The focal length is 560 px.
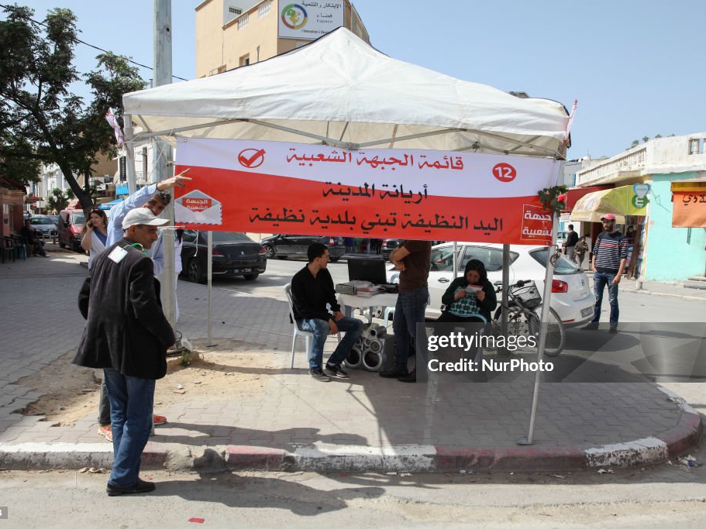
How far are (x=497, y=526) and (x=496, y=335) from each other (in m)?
4.09

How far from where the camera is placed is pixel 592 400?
603 cm

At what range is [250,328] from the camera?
30.4 ft

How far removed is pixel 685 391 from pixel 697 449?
1.81 metres

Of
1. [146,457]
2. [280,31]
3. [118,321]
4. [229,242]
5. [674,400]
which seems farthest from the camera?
[280,31]

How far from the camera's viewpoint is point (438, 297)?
961cm

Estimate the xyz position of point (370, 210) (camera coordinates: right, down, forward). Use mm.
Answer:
(152, -466, 4783)

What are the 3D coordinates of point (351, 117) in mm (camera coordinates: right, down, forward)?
(-14, -1239, 4677)

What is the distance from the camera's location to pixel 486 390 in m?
6.22

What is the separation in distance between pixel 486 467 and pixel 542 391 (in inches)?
80.5

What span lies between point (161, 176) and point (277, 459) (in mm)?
3838

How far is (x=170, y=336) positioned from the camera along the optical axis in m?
3.63

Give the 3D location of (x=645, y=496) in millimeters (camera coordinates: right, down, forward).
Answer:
(2147, 1710, 4143)

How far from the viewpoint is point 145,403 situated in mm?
3732

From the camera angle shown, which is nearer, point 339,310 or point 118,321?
point 118,321

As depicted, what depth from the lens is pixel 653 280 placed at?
20019 millimetres

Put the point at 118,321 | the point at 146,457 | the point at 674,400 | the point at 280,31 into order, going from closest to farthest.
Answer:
the point at 118,321, the point at 146,457, the point at 674,400, the point at 280,31

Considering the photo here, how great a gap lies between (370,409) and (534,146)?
2.91m

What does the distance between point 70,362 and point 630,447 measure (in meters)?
6.00

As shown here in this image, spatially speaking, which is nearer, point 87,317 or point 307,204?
point 87,317

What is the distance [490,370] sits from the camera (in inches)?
264

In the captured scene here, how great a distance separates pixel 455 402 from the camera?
5760 millimetres

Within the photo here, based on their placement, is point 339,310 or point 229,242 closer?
point 339,310
